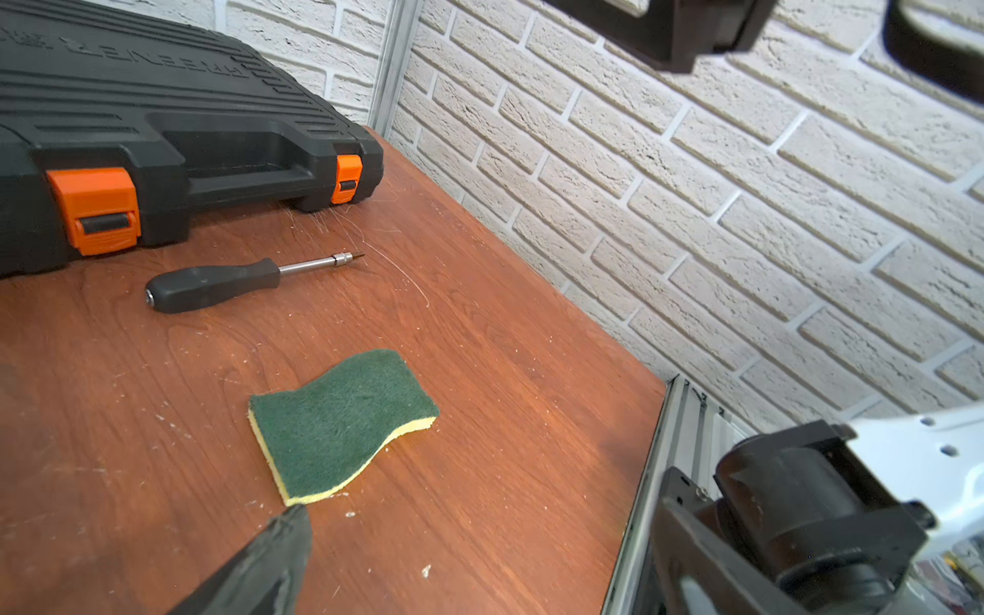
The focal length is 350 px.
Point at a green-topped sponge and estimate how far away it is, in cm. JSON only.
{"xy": [323, 428], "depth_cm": 21.8}
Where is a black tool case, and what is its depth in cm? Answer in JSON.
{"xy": [148, 97], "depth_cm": 28.1}
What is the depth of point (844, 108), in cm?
36.9
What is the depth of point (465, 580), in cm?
21.2
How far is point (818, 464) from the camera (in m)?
0.201
